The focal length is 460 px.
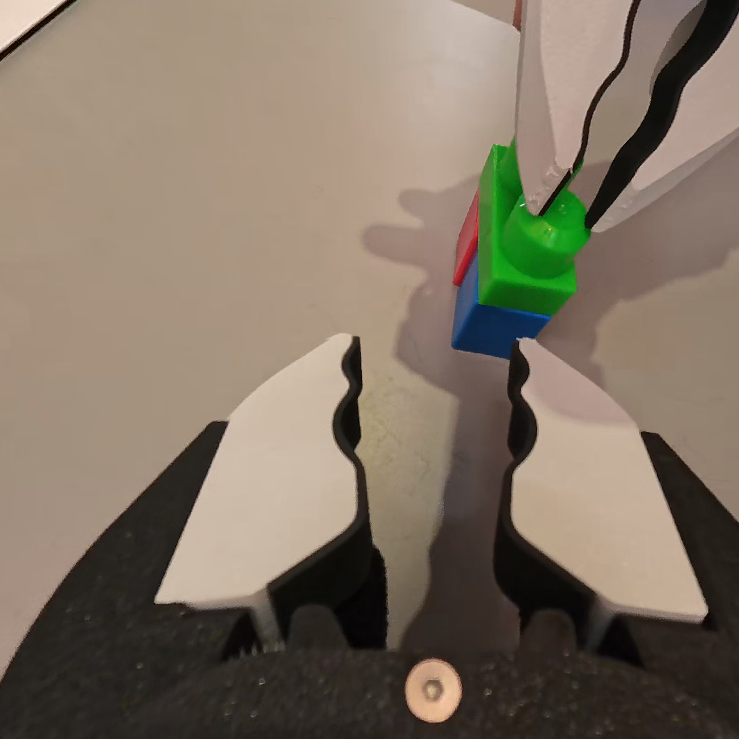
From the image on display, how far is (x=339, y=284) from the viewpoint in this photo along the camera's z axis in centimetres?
21.3

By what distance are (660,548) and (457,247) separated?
0.594 ft

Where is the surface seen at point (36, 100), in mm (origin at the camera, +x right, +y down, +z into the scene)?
(-151, -125, 242)

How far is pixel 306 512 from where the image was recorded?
7.6 cm

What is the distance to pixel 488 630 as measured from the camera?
0.157m

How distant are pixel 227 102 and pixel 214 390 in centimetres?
16.2

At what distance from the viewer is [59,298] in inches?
7.86

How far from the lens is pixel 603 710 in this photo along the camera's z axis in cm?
4.5

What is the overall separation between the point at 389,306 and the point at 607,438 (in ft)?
0.455

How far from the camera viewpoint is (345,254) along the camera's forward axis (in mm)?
220

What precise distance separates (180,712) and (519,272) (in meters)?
0.144

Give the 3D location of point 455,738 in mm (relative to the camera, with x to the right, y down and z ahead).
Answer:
(9, 37, 44)

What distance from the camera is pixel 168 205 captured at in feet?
0.733

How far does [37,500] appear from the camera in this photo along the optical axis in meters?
0.168

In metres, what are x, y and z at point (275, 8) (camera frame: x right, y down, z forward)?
(-0.054, -0.219, 0.293)

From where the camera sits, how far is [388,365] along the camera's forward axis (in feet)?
0.650
